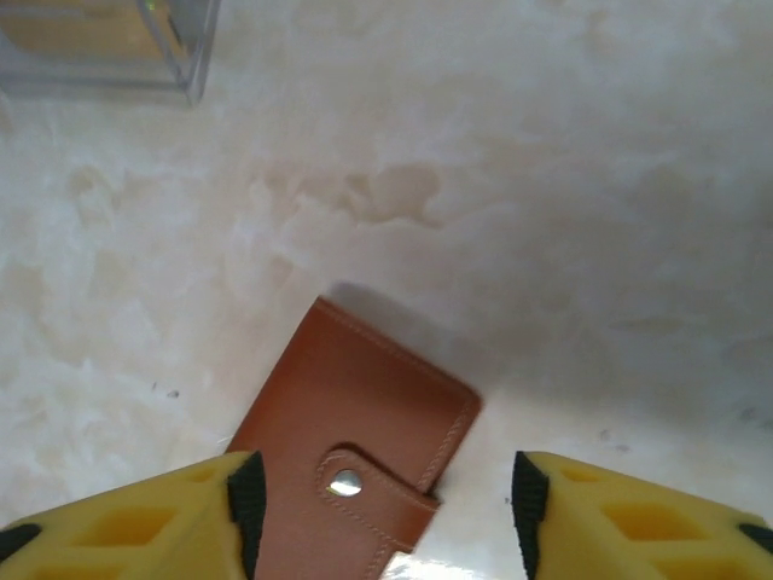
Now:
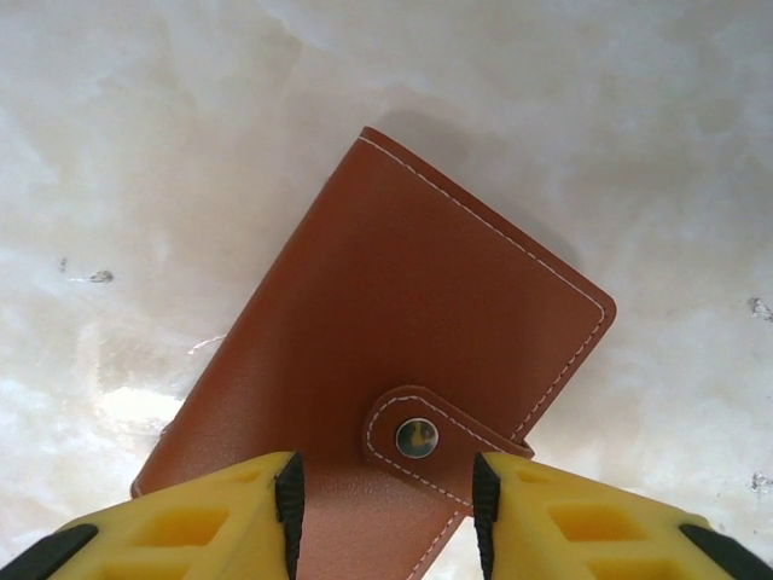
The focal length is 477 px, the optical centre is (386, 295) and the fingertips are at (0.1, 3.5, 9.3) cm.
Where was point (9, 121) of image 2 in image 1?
[140, 306]
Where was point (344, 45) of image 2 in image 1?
[316, 266]
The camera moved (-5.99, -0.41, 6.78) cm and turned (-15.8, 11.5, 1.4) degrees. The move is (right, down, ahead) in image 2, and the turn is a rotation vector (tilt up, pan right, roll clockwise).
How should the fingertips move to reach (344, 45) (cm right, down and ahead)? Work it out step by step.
In image 1: (316, 266)
Lens distortion: small
Corrected for the turn = (316, 266) rotated by (15.8, -11.5, -1.4) degrees = (203, 125)
Disparity in x = 203 - 344 = -141 px
Pixels from centre = 203 - 386 = -183 px
Depth = (focal length * move right - pixels from centre * move ahead) / disparity = (477 * (-5.99) - (-183) * 6.78) / (-141) = (-2857.23 - (-1240.74)) / (-141) = -1616.49 / (-141) = 11.5 cm
Right of the camera = (x - centre x) * depth / focal length = (344 - 386) * 11.5 / 477 = -1.0 cm
Down from the camera = (y - centre y) * depth / focal length = (45 - 295) * 11.5 / 477 = -6.0 cm
Offset = (right, down, depth) - fingertips = (-1.0, -6.0, 11.5) - (0.1, 3.5, 9.3) = (-1.1, -9.5, 2.2) cm
Between the fingers? no
